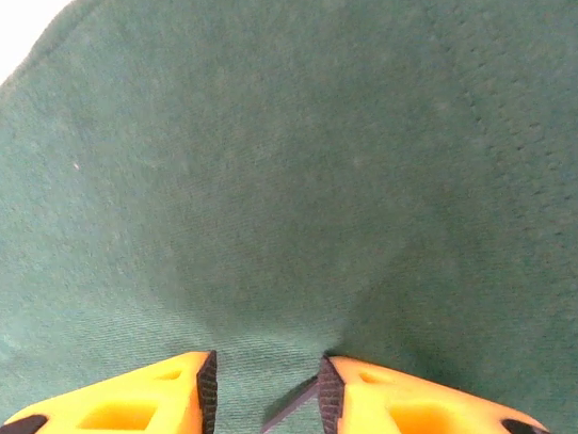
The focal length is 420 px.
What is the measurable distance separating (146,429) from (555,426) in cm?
7.4

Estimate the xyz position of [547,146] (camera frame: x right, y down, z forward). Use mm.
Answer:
(42, -11, 70)

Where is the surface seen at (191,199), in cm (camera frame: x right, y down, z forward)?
(-2.3, -0.4, 9.6)

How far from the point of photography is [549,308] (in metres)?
0.07

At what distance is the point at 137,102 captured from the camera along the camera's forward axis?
95mm

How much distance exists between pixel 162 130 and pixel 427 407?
0.252ft

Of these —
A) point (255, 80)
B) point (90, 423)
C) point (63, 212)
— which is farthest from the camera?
point (63, 212)

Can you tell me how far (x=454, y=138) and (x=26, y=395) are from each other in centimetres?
15.5

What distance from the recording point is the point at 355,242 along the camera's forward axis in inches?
3.33

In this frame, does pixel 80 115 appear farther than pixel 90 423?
Yes

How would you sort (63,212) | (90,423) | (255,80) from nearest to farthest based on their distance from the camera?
(90,423)
(255,80)
(63,212)

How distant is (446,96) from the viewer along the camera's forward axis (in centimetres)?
7.3

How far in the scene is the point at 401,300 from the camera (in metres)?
0.08

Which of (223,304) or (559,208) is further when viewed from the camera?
(223,304)

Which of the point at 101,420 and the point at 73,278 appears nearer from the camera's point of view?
the point at 101,420

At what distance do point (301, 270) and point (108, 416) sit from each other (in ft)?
0.15

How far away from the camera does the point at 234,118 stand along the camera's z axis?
0.286ft

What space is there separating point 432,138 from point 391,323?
0.04 m

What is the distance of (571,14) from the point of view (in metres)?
0.07

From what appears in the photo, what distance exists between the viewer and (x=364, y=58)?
2.99 inches

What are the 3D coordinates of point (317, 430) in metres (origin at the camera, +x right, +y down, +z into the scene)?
(0.006, 0.048, 0.093)

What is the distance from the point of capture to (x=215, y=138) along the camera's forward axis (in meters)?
0.09
